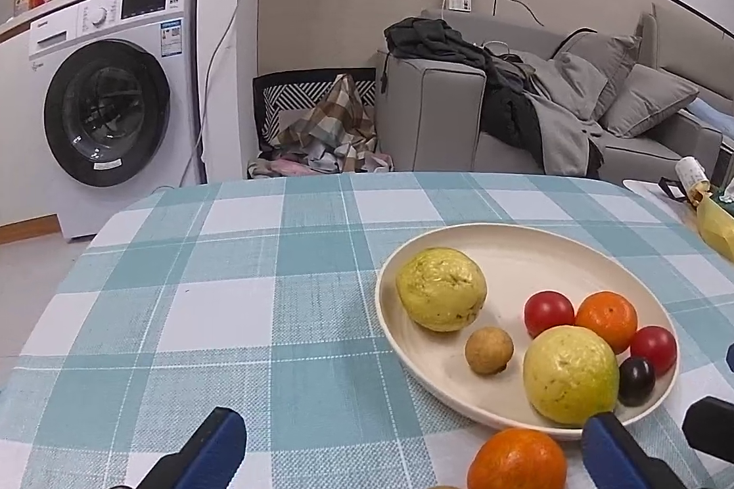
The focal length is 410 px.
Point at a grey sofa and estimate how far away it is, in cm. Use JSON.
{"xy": [634, 152], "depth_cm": 121.9}
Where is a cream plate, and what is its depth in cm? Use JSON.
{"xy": [545, 263], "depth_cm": 31.1}
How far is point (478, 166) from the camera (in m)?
1.145
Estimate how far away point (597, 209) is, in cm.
44.2
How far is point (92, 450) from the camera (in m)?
0.150
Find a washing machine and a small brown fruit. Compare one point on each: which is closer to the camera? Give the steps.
Washing machine: pixel (109, 113), depth ~ 103.3 cm
Small brown fruit: pixel (490, 349), depth ~ 20.6 cm
Compare the depths: 20.6 < 103.3
Closer: small brown fruit
